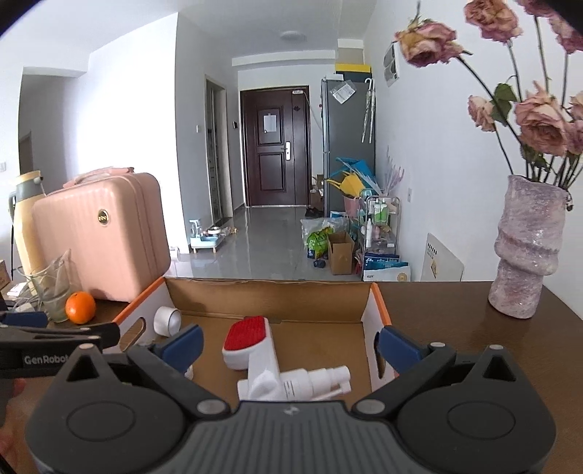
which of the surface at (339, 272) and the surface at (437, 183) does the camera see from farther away The surface at (339, 272).
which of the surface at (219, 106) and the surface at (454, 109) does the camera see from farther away The surface at (219, 106).
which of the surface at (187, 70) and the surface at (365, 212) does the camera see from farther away The surface at (187, 70).
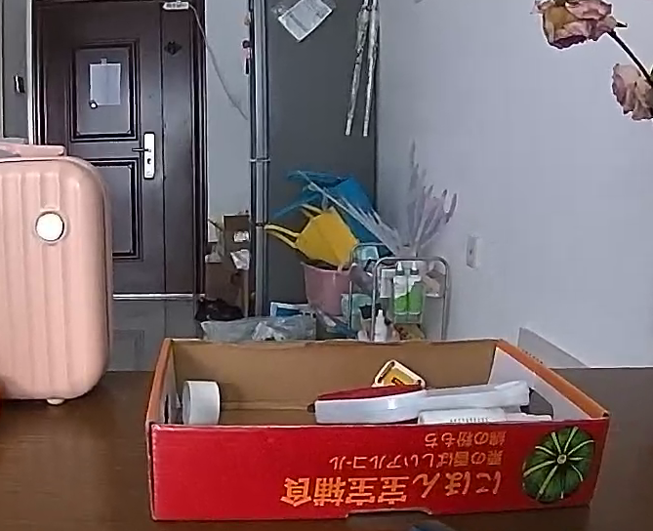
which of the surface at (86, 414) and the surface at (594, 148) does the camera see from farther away The surface at (594, 148).
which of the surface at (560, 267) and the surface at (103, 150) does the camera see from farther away The surface at (103, 150).
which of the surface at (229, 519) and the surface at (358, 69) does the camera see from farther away The surface at (358, 69).
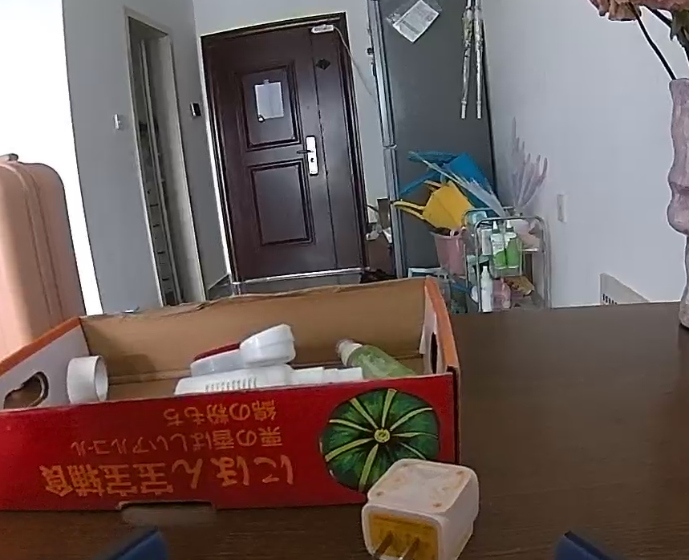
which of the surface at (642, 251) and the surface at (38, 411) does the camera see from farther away The surface at (642, 251).
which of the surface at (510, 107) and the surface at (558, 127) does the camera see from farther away The surface at (510, 107).
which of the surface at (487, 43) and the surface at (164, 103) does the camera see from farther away The surface at (164, 103).
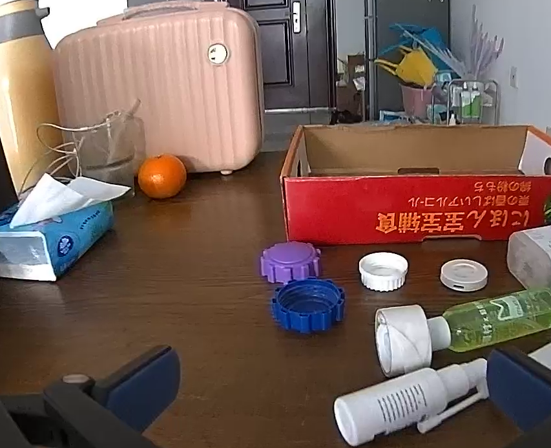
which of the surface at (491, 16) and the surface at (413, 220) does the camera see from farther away The surface at (491, 16).
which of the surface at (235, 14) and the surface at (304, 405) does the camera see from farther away The surface at (235, 14).
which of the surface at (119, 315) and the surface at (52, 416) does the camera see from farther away The surface at (119, 315).
